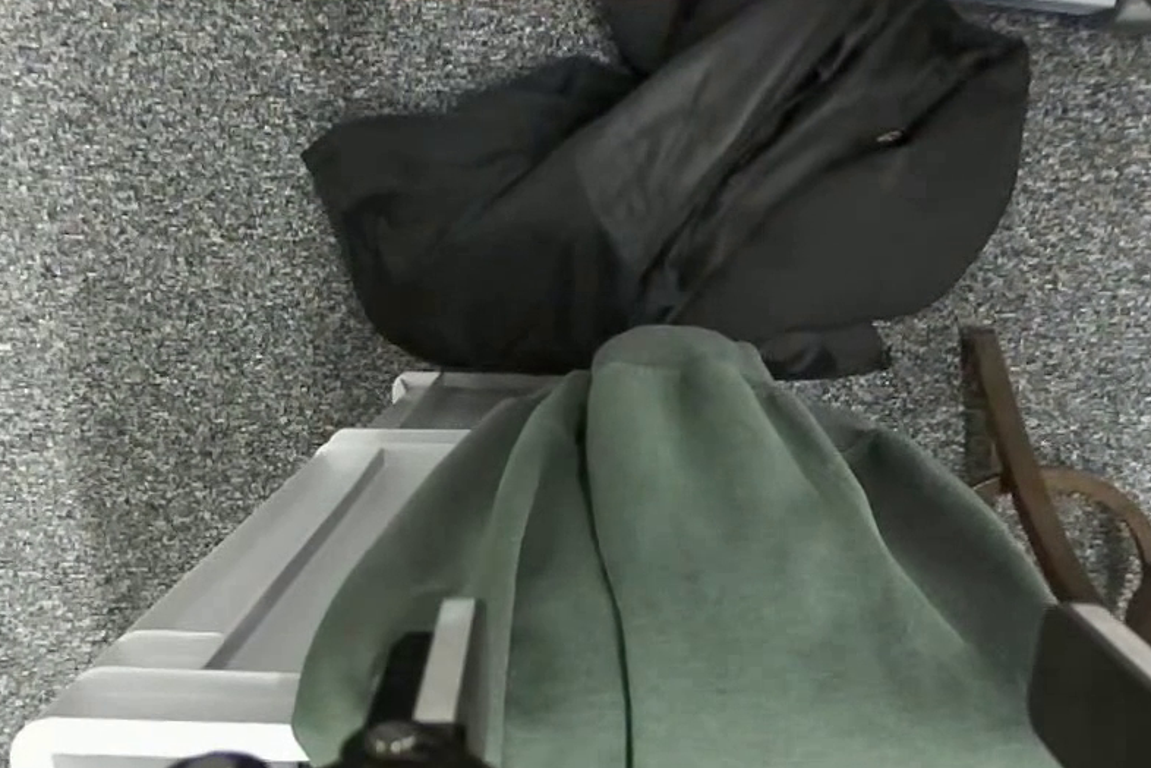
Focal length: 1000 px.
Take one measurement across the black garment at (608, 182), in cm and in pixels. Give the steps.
True size ~ 62.8 cm
Edge pixels: (315, 182), (1012, 182)
Size in the image = 1012 - 315 = 697 px
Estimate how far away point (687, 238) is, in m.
0.816
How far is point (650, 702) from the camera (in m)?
0.331
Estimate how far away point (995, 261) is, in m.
1.004
